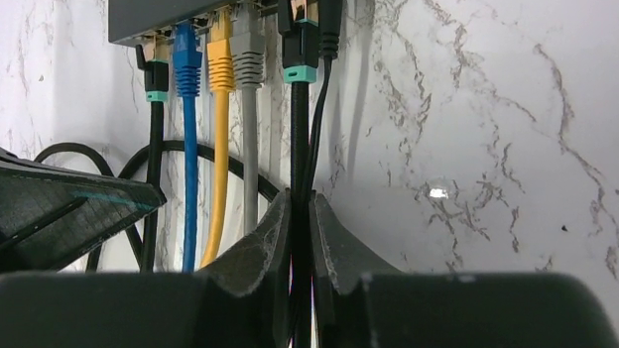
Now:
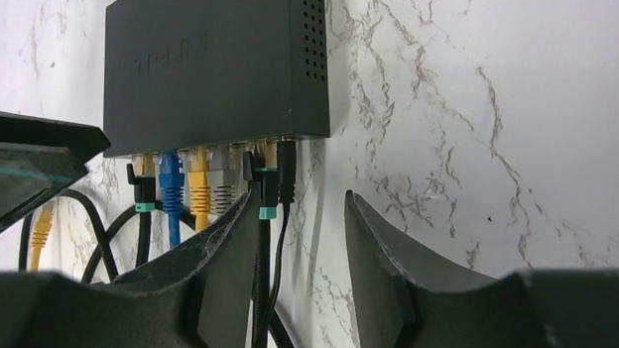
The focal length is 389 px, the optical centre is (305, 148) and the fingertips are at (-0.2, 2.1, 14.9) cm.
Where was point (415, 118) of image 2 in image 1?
[458, 111]
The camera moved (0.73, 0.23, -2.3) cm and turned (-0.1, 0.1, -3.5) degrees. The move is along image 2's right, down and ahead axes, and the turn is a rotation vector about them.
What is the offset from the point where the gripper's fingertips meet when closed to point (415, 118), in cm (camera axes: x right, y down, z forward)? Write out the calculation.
In image 1: (458, 111)
Lens distortion: small
Without the rotation = (458, 111) rotated by (0.1, -0.1, 3.5) degrees = (459, 120)
Disparity in x = 459 - 415 = 44 px
Pixels from centre = 459 - 305 = 154 px
Depth = (focal length · move right - pixels from centre · move ahead) / disparity = (389 · 0.73 - 154 · (-2.3)) / 44 = (283.97 - (-354.2)) / 44 = 638.17 / 44 = 14.5 cm
Right of the camera = (x - centre x) · depth / focal length = (415 - 305) · 14.5 / 389 = 4.1 cm
Down from the camera = (y - centre y) · depth / focal length = (118 - 148) · 14.5 / 389 = -1.1 cm
From the fingertips = (right, down, depth) - fingertips = (4.1, -1.1, 14.5) - (-0.2, 2.1, 14.9) = (4.3, -3.2, -0.4) cm
Is that point where the fingertips would close? no
